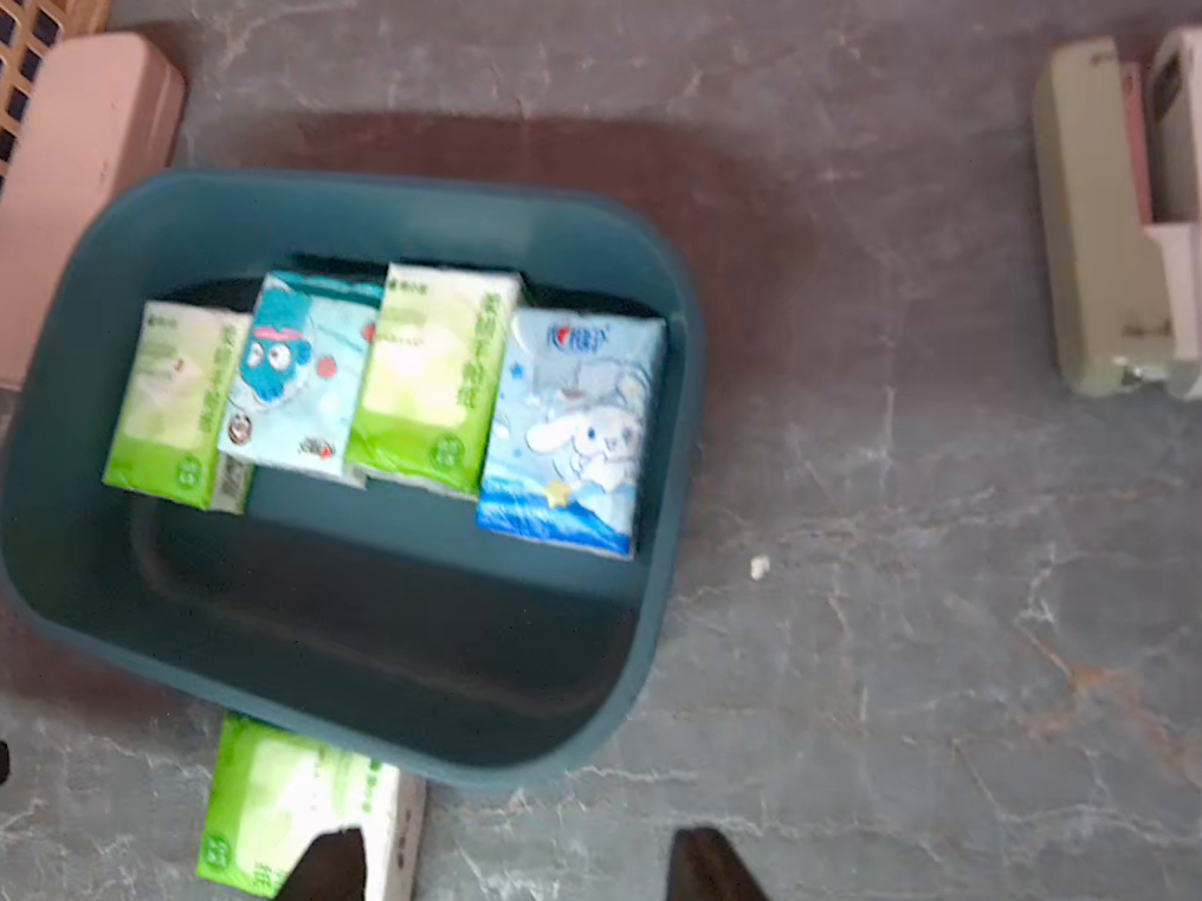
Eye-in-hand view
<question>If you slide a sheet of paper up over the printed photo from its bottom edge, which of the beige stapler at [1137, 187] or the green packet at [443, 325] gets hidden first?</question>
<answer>the green packet</answer>
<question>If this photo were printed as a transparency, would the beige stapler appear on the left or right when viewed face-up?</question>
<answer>right</answer>
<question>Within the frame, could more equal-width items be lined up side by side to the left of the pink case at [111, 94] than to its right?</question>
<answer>no</answer>
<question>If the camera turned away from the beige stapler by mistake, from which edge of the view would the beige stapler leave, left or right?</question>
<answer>right</answer>
